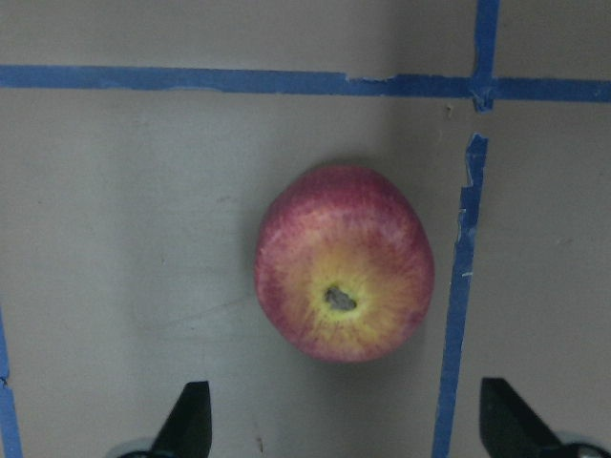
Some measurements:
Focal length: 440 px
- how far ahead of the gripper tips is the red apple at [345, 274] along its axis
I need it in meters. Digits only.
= 0.006
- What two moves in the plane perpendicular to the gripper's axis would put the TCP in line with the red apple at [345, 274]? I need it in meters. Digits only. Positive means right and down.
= [0.001, -0.041]
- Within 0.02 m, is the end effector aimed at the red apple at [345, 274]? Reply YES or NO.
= NO
